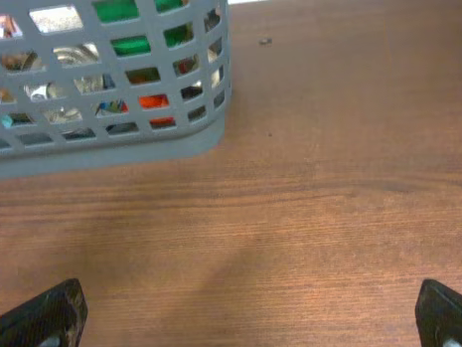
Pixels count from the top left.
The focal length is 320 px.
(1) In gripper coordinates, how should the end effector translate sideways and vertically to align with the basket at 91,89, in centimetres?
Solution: left 12.1, up 3.2
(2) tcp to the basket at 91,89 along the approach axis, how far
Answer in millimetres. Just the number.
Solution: 172
